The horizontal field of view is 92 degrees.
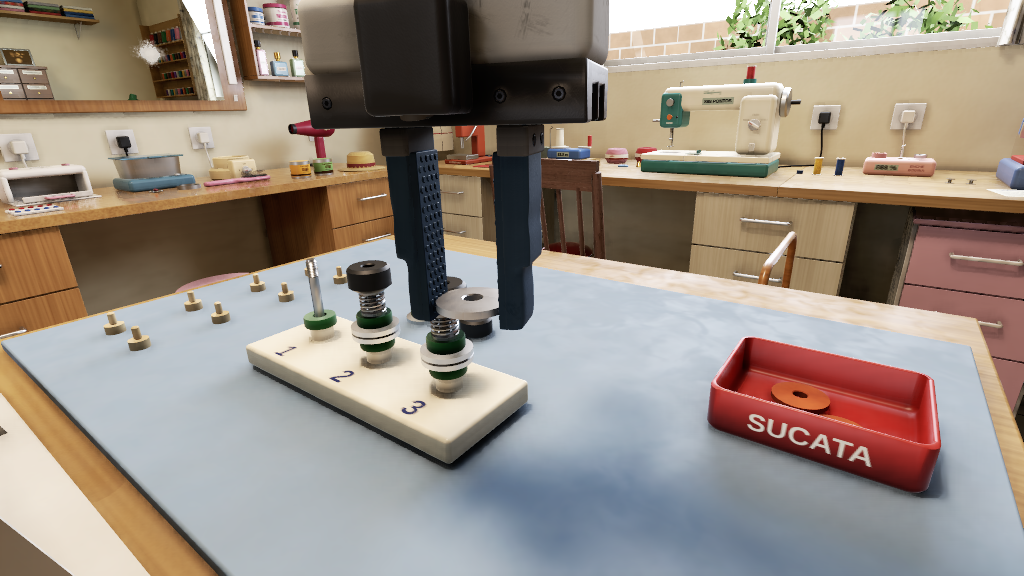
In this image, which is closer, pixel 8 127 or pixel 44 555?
pixel 44 555

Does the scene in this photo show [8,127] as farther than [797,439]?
Yes

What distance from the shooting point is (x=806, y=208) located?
1.401 metres

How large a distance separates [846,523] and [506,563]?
16.4 cm

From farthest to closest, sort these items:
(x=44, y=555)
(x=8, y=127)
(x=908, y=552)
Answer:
(x=8, y=127), (x=908, y=552), (x=44, y=555)

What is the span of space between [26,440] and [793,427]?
0.481 meters

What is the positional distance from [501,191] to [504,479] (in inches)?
6.39

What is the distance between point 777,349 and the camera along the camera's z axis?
35.6cm

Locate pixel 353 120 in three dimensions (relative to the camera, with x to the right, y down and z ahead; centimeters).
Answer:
(-6.1, -6.4, 19.2)

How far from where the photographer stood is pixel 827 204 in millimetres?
1369

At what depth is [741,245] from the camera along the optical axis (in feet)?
5.022

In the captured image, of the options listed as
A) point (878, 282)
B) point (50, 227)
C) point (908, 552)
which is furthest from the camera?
point (878, 282)

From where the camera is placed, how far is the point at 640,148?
2.090m

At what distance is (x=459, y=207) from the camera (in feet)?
7.105

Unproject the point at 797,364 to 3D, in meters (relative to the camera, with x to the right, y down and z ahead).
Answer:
(0.201, 0.054, 0.351)

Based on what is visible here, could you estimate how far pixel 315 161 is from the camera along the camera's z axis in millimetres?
1942

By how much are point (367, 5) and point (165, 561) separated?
26.4 cm

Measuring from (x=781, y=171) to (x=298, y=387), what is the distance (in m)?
1.816

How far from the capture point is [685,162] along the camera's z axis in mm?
1707

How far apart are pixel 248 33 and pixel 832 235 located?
7.237ft

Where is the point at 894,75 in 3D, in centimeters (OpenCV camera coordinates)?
(128.2, -71.2, 167.3)

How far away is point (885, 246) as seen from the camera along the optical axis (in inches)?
71.70
